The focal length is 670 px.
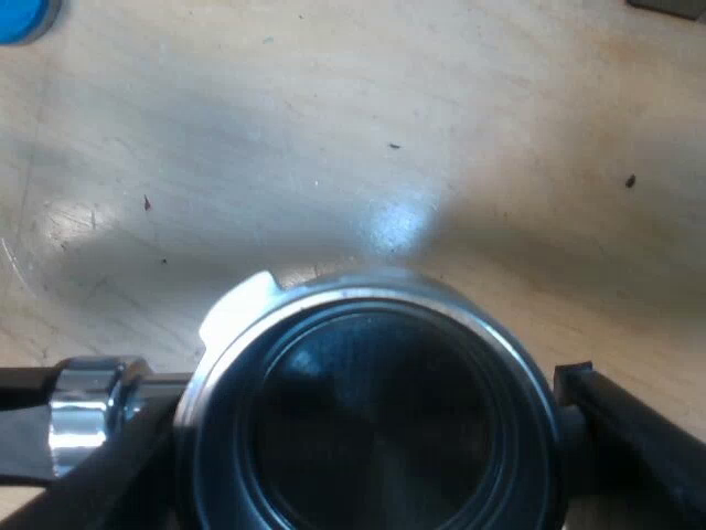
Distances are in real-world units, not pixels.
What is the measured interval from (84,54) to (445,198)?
0.156 m

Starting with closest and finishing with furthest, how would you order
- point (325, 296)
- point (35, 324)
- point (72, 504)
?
point (72, 504) < point (325, 296) < point (35, 324)

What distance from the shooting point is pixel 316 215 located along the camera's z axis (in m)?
0.264

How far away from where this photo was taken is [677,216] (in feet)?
0.783

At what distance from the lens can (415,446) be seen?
0.115 metres

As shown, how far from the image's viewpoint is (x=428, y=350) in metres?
0.113

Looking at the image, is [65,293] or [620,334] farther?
[65,293]

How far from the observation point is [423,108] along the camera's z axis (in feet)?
0.820

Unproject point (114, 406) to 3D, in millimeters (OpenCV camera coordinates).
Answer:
(-49, 25, 133)

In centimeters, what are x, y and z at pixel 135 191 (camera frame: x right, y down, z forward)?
(-9.3, -3.5, 27.7)

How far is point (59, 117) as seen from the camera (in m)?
0.279

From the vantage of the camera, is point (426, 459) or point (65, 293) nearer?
point (426, 459)

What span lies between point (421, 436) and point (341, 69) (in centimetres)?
17.6

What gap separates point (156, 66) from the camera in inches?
10.55

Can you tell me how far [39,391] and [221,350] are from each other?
5.7cm

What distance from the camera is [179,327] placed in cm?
28.2

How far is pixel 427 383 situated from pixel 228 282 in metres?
0.175

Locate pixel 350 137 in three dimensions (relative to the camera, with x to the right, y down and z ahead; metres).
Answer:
(-0.005, -0.053, 0.257)

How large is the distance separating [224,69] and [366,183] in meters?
0.071

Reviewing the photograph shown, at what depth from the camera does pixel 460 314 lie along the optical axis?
103mm

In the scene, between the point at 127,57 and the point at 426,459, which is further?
the point at 127,57

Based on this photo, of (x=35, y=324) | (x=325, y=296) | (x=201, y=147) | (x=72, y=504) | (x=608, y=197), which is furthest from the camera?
(x=35, y=324)

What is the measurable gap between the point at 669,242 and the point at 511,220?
2.16 inches
